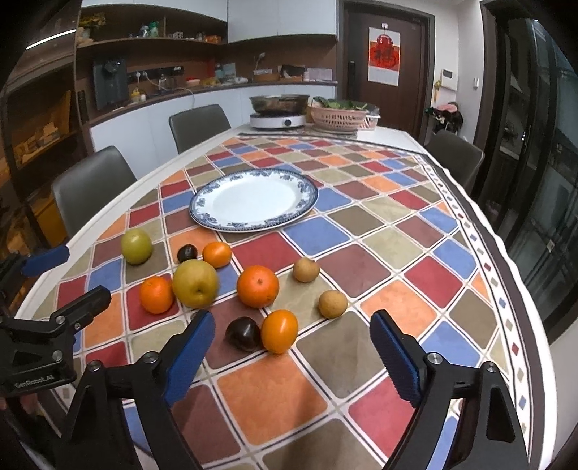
how far the oval orange fruit seen at (279, 331) from pixel (479, 304)
(A) 19 inches
(B) 10 inches
(C) 5 inches
Answer: B
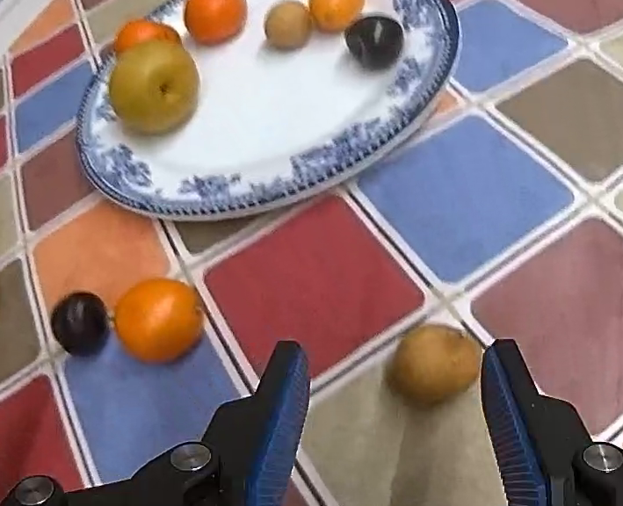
how far the small brown fruit seen at (434, 365) from the blue-rimmed white plate seen at (212, 201)
(A) 2 inches
(B) 5 inches
Answer: B
